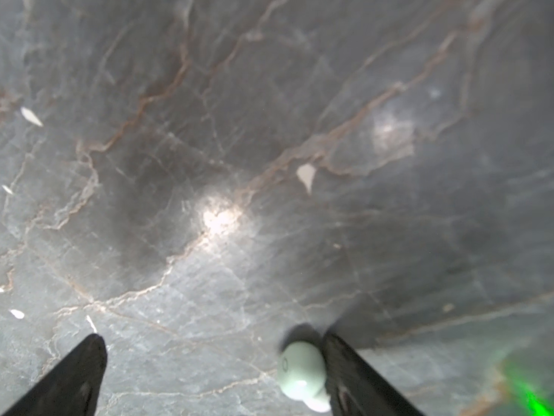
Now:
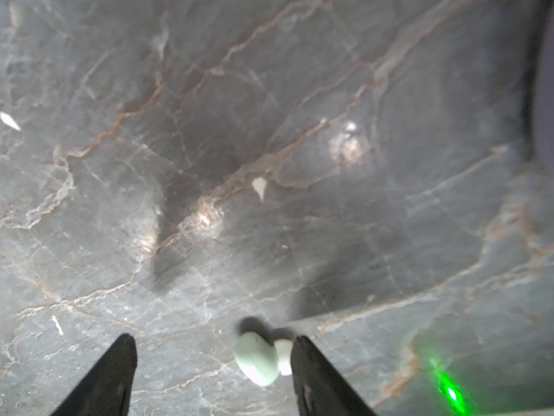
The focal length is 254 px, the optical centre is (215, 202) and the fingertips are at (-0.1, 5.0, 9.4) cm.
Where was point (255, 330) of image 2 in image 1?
[305, 339]
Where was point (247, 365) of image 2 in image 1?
[296, 377]
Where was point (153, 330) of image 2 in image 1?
[187, 334]
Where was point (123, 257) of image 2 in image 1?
[153, 257]
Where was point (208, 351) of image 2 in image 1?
[246, 358]
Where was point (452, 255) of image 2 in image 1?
out of view
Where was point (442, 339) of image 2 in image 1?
[546, 360]
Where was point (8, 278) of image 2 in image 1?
[43, 278]
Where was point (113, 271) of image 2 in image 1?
[144, 272]
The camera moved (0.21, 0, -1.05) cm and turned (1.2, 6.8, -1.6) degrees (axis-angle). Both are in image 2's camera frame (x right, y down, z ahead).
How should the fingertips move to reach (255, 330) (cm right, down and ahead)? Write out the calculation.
Match in image 1: (305, 339)
Lens distortion: small, but non-square pixels can throw off triangulation
Depth by eye ~ 11.1 cm
Right of the camera ~ 1.8 cm
Down from the camera ~ 5.2 cm
From the fingertips = (right, down, depth) - fingertips = (1.8, 5.2, 11.1) - (-0.1, 5.0, 9.4) = (1.9, 0.2, 1.7) cm
Between the fingers? maybe
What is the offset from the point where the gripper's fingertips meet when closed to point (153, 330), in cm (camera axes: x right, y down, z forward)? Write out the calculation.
Match in image 1: (187, 334)
Lens distortion: small
Corrected for the turn = (187, 334) rotated by (-1.2, -6.8, 1.6) degrees = (152, 342)
Shift in y = 342 - 330 = 12 px
Pixels from centre = 342 - 202 = 140 px
Depth = (focal length * move down - pixels from centre * move ahead) / shift = (254 * 0 - 140 * (-1.05)) / 12 = (0 - (-147)) / 12 = 147 / 12 = 12.2 cm
Right of the camera ~ -3.0 cm
Down from the camera ~ 5.8 cm
From the fingertips = (right, down, depth) - fingertips = (-3.0, 5.8, 12.2) - (-0.1, 5.0, 9.4) = (-2.9, 0.8, 2.8) cm
Between the fingers? no
